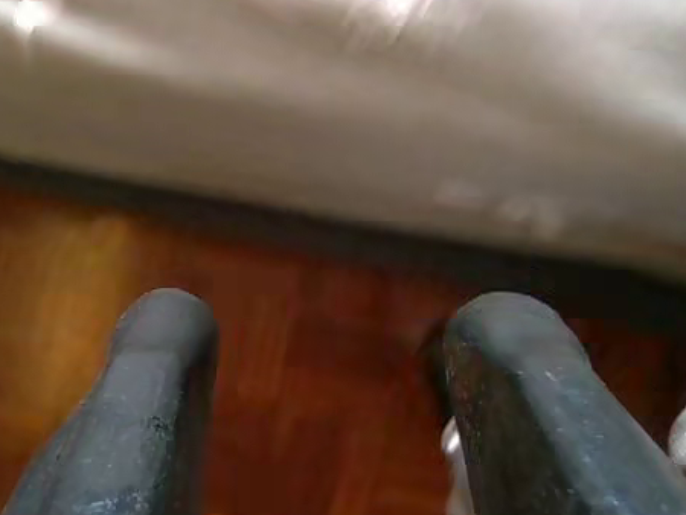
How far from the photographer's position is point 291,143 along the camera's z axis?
310 millimetres

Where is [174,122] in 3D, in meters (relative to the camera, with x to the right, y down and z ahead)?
(-0.087, -0.069, 0.312)

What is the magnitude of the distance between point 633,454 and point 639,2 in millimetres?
217

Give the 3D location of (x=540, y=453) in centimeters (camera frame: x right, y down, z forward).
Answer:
(2.1, 2.1, 6.7)

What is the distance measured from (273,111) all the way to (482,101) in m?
0.09

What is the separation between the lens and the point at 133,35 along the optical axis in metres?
0.27

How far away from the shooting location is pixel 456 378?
0.322 feet

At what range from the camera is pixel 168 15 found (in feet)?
0.85

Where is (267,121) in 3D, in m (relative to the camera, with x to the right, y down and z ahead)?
(-0.036, -0.065, 0.295)

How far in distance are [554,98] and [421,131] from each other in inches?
2.23

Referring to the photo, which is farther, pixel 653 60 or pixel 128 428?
pixel 653 60

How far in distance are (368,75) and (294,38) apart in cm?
3.4

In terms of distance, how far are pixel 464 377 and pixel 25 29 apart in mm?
272

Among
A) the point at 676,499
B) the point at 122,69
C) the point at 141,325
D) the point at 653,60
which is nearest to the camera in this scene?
the point at 676,499

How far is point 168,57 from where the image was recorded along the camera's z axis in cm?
26.9

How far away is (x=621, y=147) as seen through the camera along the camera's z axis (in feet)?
0.87

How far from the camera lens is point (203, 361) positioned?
83 millimetres

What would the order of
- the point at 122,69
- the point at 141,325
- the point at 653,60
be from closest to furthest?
1. the point at 141,325
2. the point at 653,60
3. the point at 122,69

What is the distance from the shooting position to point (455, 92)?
261 mm

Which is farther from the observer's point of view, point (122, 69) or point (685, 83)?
point (122, 69)

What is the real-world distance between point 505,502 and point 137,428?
0.05m

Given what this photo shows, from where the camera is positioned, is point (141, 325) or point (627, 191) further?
point (627, 191)

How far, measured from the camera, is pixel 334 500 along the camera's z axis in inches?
25.56
